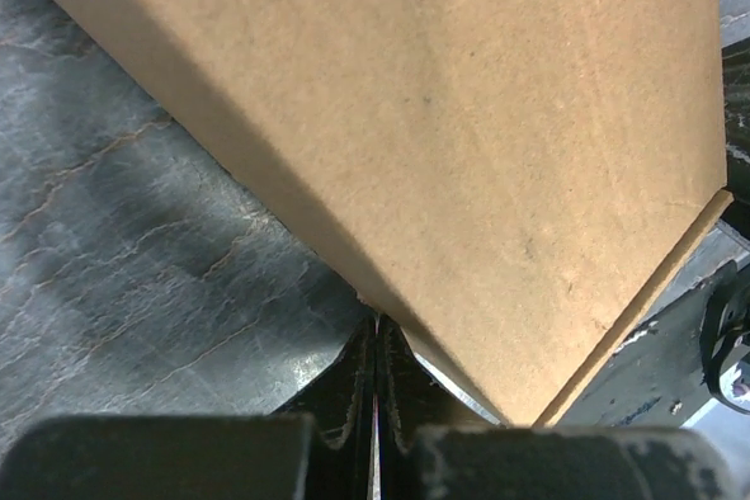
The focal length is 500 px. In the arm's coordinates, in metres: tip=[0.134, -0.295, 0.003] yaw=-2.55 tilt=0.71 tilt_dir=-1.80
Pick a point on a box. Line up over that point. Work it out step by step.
Box: pixel (489, 138)
Spot straight below the gripper: (369, 328)
Offset right in the picture ≈ -0.008 m, after correcting for the viewing angle (in raw pixels, the point is right of the landing spot)
Offset up in the picture ≈ 0.064 m
Picture right, in the arm's axes = (cos(yaw), sin(yaw)) = (cos(-2.55), sin(-2.55)) = (-0.830, -0.558)
Picture up, in the arm's axes = (-sin(yaw), cos(yaw)) = (0.558, -0.830)
Move = offset right × picture right + offset up × picture up = -0.008 × (-0.830, -0.558) + 0.064 × (0.558, -0.830) = (0.042, -0.049) m
New position = tip + move = (0.134, -0.295) + (0.042, -0.049) = (0.176, -0.344) m
Length of the move = √(0.042² + (-0.049)²) = 0.065 m
Lined up before the move (within 0.02 m)? 0.065 ≥ 0.02, so no
